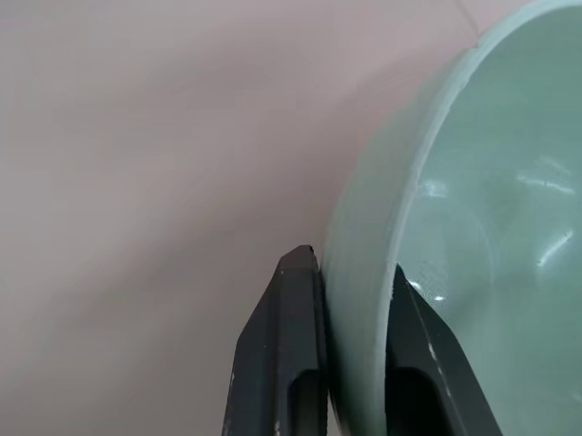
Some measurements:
Operator: Find which of the spot at pixel (145, 254) and the spot at pixel (330, 233) lies farther from the camera.
(1) the spot at pixel (145, 254) (2) the spot at pixel (330, 233)
Robot: 1
Operator: Find which of the spot at pixel (376, 69) and the spot at pixel (133, 269) lies farther from the camera.
(1) the spot at pixel (376, 69) (2) the spot at pixel (133, 269)
Robot: 1
Operator: Find which of the spot at pixel (412, 307) and the spot at pixel (72, 286) lies farther from the camera.
(1) the spot at pixel (412, 307) (2) the spot at pixel (72, 286)
Robot: 2
Operator: Depth estimate for the spot at pixel (290, 257), please.
(1) 78.8 centimetres (2) 7.9 centimetres (3) 36.6 centimetres (4) 17.0 centimetres
Robot: 2
